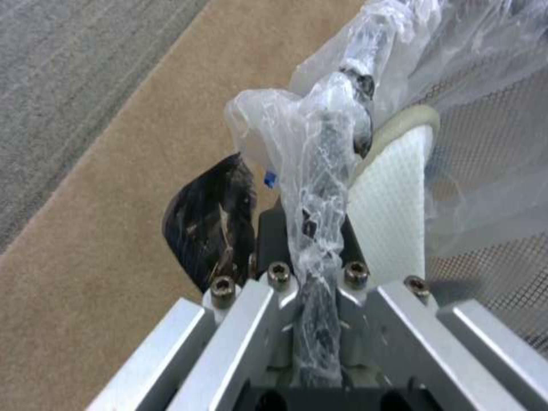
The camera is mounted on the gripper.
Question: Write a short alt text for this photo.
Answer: A metal gripper holds crumpled clear plastic above a tan and grey floor.

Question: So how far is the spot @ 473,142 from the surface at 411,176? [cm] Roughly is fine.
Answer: 7

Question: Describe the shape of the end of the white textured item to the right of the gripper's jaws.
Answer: Rounded, like a tongue

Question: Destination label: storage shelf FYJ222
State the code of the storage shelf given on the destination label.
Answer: The storage shelf code is FYJ222.

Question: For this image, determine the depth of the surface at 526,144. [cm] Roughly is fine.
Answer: 17

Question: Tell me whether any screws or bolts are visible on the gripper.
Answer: Yes, there are bolts visible on the gripper's fingers.

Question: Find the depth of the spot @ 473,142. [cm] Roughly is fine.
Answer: 18

